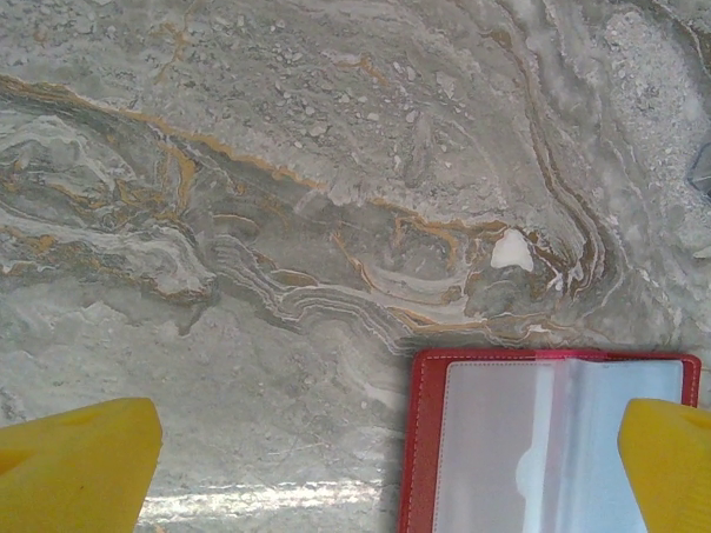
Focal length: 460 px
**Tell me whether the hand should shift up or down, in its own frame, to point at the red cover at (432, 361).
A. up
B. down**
B

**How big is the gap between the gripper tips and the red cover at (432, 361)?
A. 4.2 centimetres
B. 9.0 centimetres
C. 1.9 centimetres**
B

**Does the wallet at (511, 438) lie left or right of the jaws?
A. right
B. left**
A

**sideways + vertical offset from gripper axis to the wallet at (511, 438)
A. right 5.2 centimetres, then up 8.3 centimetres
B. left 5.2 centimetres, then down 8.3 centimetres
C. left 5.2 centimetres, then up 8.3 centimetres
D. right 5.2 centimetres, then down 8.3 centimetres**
D

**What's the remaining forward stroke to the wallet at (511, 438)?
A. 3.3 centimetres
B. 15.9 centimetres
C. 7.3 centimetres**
C

